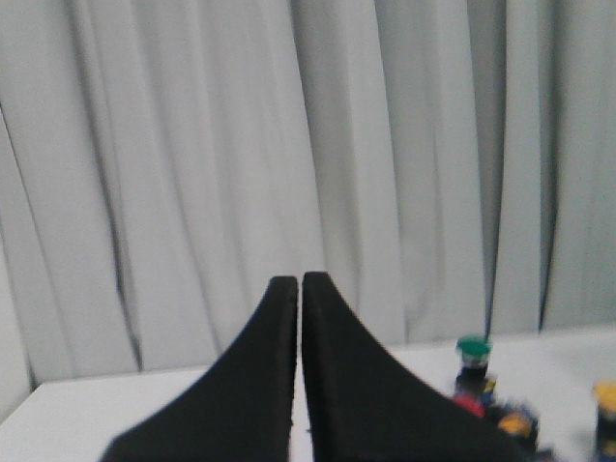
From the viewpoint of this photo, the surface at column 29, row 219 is 654 mm away.
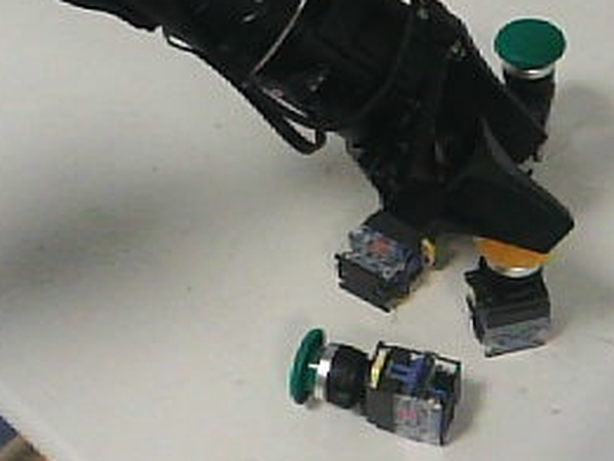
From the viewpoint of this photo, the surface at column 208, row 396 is 570 mm away.
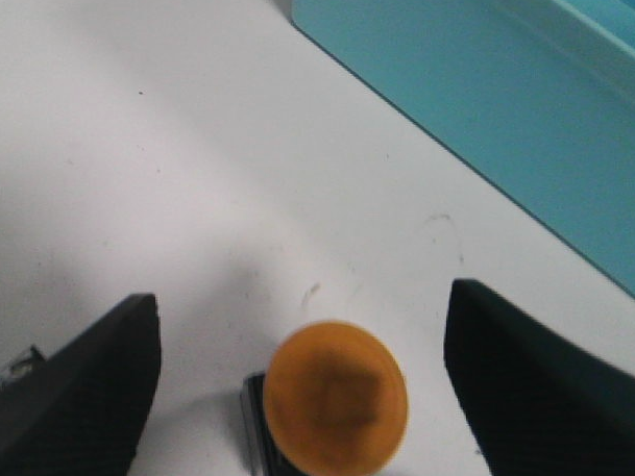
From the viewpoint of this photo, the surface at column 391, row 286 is 251 mm away.
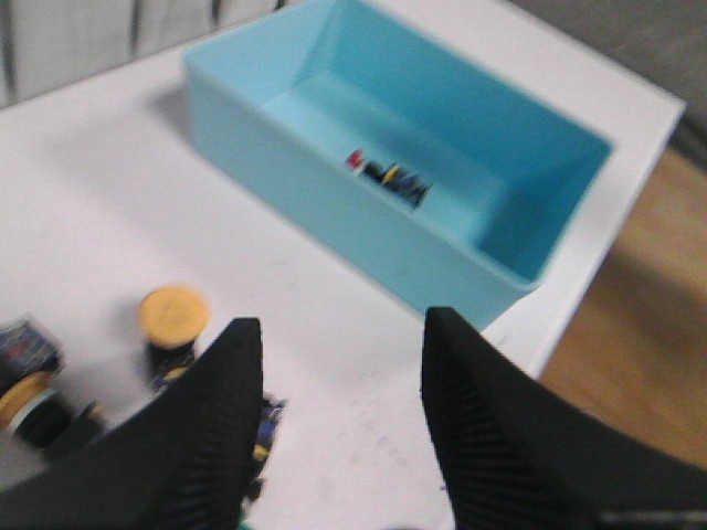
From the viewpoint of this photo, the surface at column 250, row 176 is 478 mm away.
